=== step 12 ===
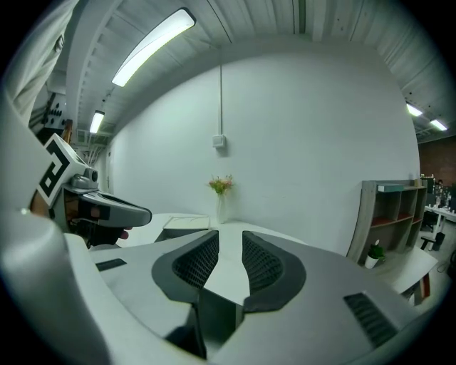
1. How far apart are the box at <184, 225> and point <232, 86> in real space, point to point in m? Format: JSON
{"answer_m": 1.065}
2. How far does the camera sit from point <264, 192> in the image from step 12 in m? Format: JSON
{"answer_m": 0.687}
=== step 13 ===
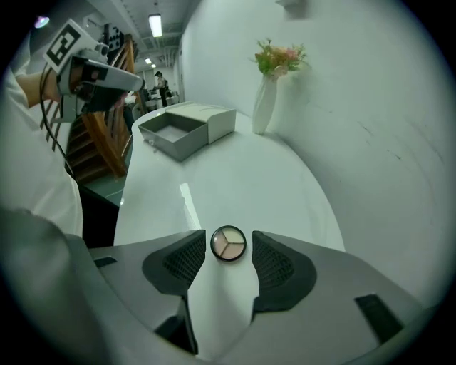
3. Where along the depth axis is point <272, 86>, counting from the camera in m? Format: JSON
{"answer_m": 0.262}
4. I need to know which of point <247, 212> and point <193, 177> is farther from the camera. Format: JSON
{"answer": "point <193, 177>"}
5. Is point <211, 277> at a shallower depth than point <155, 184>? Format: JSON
{"answer": true}
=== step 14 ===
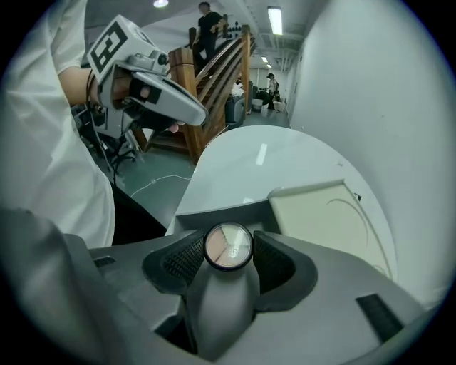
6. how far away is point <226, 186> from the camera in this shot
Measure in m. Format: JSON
{"answer_m": 0.237}
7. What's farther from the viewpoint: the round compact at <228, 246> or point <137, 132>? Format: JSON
{"answer": "point <137, 132>"}
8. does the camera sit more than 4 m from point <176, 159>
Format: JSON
{"answer": false}
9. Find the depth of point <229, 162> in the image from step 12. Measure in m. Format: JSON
{"answer_m": 0.770}
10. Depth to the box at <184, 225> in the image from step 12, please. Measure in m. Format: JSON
{"answer_m": 0.527}
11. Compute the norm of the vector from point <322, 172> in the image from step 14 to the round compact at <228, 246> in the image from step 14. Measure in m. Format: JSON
{"answer_m": 0.323}
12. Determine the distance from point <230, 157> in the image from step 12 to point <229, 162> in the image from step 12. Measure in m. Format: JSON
{"answer_m": 0.037}
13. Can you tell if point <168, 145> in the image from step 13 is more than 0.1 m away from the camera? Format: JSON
{"answer": true}
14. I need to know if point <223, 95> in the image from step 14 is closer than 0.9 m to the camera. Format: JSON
{"answer": false}
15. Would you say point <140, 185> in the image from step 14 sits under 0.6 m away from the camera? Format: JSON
{"answer": false}
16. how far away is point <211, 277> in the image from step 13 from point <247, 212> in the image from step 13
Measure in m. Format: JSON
{"answer_m": 0.121}
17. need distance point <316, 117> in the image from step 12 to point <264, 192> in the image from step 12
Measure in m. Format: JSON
{"answer_m": 0.614}
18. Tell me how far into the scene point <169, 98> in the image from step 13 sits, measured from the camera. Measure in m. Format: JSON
{"answer_m": 3.079}
